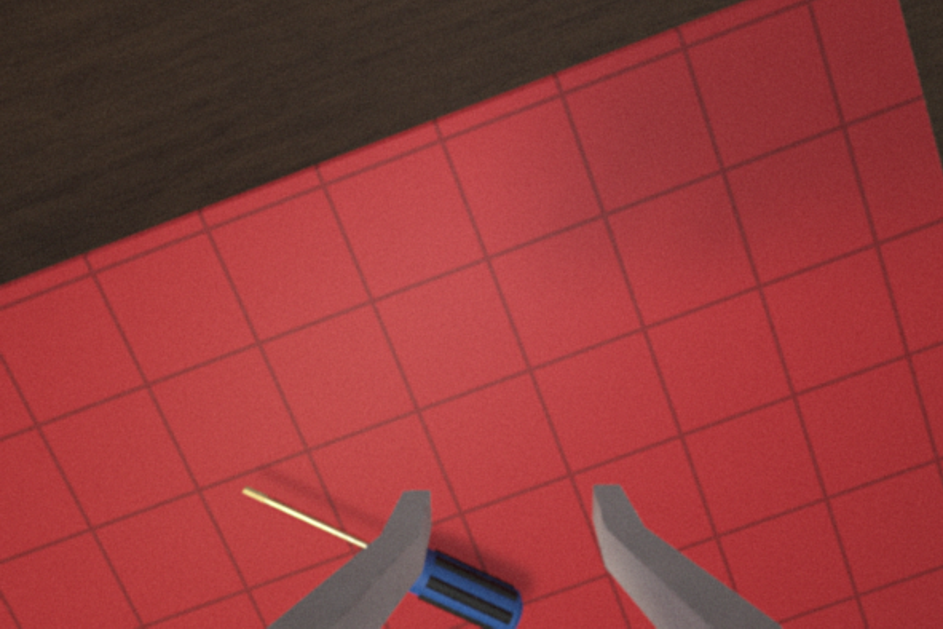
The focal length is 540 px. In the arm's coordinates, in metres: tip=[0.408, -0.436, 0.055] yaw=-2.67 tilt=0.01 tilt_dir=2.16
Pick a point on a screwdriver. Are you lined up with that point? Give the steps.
Screwdriver: pixel (439, 580)
Spot straight below the gripper: (508, 366)
Error right in the picture ~ -0.032 m
Error up in the picture ~ -0.086 m
Picture right, in the arm's axes = (cos(yaw), sin(yaw)) = (cos(-2.67), sin(-2.67)) = (-0.891, -0.454)
Picture up, in the arm's axes = (-sin(yaw), cos(yaw)) = (0.454, -0.891)
Move = error right * picture right + error up * picture up = -0.032 * (-0.891, -0.454) + (-0.086) * (0.454, -0.891) = (-0.011, 0.091) m
Goal = tip + move = (0.408, -0.436) + (-0.011, 0.091) = (0.397, -0.345) m
Length of the move = sqrt((-0.011)**2 + 0.091**2) = 0.092 m
Lined up (within 0.02 m)? 0.092 >= 0.02, so no
